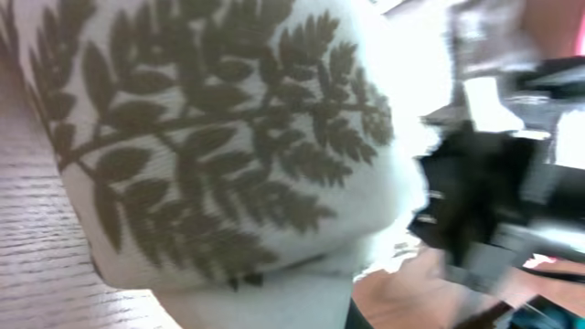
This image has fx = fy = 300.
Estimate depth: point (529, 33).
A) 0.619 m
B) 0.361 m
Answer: B) 0.361 m
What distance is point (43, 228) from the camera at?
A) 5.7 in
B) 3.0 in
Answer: A) 5.7 in
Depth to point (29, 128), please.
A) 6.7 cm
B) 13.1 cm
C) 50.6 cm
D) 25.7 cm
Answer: B) 13.1 cm
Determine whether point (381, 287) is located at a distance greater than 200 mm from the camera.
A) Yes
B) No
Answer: A) Yes
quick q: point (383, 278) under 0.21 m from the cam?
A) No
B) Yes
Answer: A) No
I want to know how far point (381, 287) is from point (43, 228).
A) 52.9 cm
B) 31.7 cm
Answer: B) 31.7 cm
